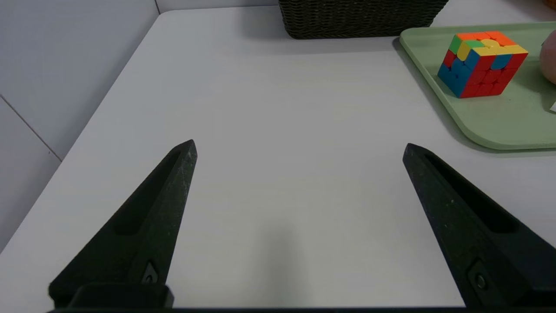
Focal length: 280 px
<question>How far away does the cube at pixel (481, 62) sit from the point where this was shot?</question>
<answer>about 30.2 cm</answer>
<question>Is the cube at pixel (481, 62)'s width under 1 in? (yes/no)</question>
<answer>no</answer>
